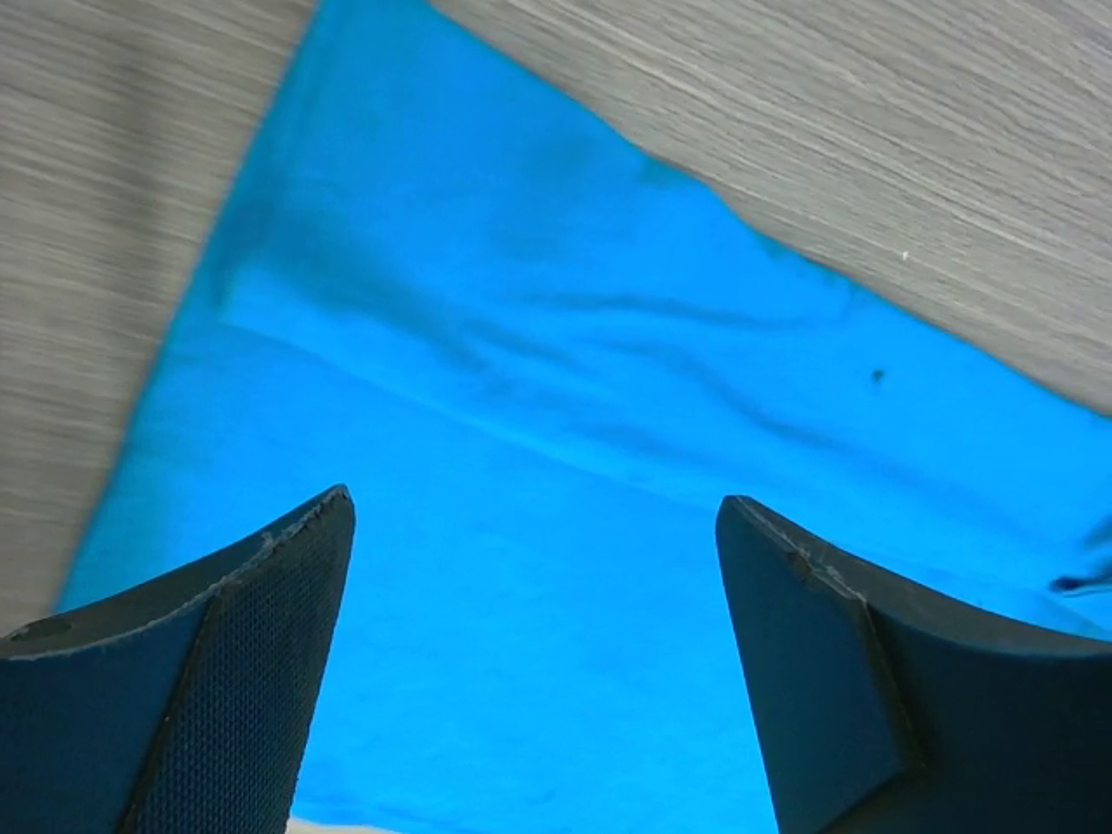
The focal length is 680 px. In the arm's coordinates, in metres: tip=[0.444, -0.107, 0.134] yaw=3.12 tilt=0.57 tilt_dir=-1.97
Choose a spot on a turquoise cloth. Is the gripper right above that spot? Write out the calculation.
Turquoise cloth: pixel (464, 311)
Spot straight below the gripper: (471, 364)
Gap right in the image ≈ -0.002 m
Gap up in the image ≈ 0.020 m
Image right, in the arm's axes = (cos(yaw), sin(yaw)) = (cos(3.12), sin(3.12)) = (-1.000, 0.022)
Image up, in the arm's axes = (-sin(yaw), cos(yaw)) = (-0.022, -1.000)
Move = gap right × image right + gap up × image up = -0.002 × (-1.000, 0.022) + 0.020 × (-0.022, -1.000) = (0.002, -0.020) m
Target = tip + move = (0.444, -0.107) + (0.002, -0.020) = (0.446, -0.127) m
Distance to move = √(0.002² + (-0.020)²) = 0.02010 m
Lined up (within 0.02 m)? 0.02010 ≥ 0.02, so no
